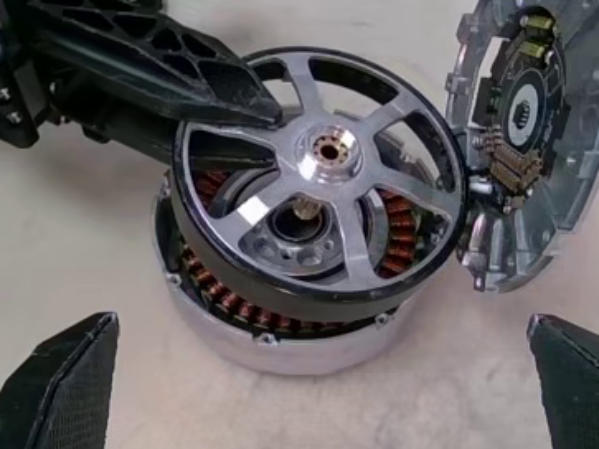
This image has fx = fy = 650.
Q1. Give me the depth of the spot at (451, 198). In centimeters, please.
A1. 17.4

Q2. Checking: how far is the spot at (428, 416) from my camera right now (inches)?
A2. 7.5

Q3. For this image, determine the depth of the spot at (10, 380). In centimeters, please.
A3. 7.8

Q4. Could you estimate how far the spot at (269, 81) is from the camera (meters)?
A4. 0.188

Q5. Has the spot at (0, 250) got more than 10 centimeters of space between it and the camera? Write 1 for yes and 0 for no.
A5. 1

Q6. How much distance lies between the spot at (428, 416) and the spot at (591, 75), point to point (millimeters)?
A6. 104

